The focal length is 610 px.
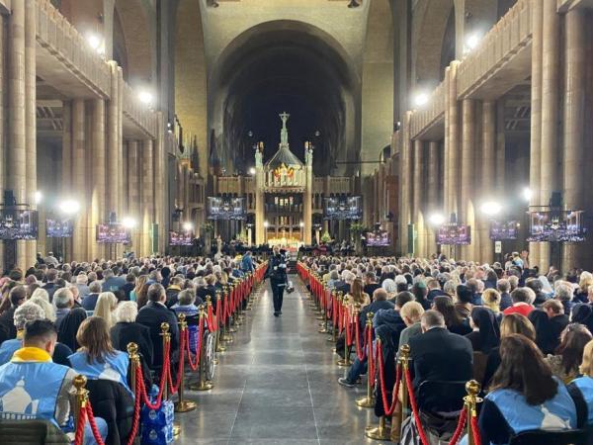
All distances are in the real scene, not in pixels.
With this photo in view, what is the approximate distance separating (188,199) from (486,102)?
23119 millimetres

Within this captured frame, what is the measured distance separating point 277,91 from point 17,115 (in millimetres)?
57539

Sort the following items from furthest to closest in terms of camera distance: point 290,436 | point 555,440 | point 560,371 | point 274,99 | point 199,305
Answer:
point 274,99 → point 199,305 → point 290,436 → point 560,371 → point 555,440

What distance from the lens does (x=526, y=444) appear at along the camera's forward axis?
370 centimetres

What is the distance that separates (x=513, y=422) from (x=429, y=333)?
1890 millimetres

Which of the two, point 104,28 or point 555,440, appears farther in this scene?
point 104,28

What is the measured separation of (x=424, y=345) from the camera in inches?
224

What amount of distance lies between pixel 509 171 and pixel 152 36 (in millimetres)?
22583

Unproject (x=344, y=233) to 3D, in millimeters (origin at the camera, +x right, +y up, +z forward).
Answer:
(4269, -1016, 54443)

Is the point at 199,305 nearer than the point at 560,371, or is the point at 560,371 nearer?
the point at 560,371

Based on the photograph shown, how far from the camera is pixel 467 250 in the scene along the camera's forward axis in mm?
24846

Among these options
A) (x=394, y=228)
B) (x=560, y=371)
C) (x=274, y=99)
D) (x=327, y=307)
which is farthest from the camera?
(x=274, y=99)

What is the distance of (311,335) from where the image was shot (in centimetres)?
1385

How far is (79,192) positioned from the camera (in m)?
24.7

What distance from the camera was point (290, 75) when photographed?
6475 centimetres

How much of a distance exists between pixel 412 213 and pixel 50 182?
21488 mm

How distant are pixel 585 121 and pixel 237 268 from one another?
1123cm

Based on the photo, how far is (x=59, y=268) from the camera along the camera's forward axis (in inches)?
686

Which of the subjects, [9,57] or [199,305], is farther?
[9,57]

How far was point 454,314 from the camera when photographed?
7294mm

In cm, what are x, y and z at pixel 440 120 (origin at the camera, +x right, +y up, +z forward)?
(660, 470, 2812)

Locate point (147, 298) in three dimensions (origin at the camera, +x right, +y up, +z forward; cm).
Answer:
(-219, -111, 888)

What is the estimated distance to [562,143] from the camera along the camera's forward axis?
16.2m
